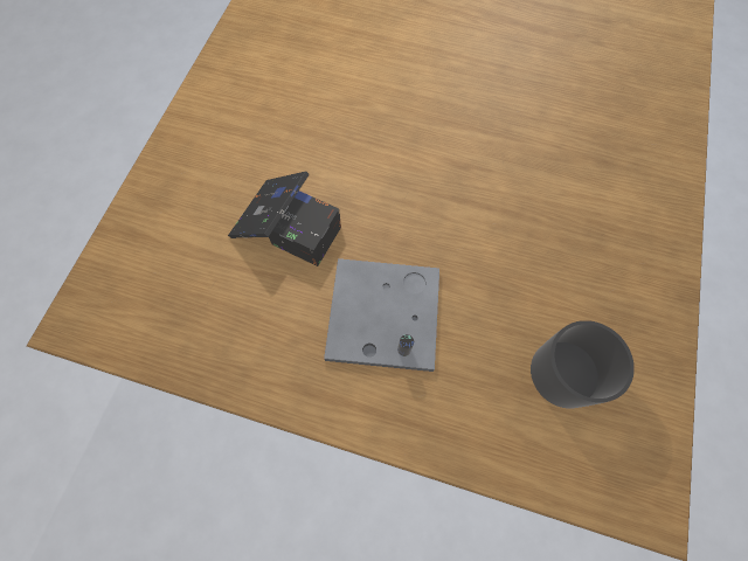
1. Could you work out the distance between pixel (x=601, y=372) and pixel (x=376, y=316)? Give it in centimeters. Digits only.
25.8
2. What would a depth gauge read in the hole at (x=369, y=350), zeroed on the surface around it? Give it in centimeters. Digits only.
1.1
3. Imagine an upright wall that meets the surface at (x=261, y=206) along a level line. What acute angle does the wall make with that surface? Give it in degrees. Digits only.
47
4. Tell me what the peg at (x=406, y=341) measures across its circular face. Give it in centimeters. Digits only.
1.5
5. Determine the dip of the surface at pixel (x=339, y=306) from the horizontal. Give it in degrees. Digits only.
0
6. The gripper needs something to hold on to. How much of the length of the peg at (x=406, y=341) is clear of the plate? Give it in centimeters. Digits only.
3.7
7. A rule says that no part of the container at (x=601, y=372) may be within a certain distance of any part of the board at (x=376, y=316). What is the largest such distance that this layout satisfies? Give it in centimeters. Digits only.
11.0
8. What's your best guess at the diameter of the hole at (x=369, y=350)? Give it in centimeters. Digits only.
1.6
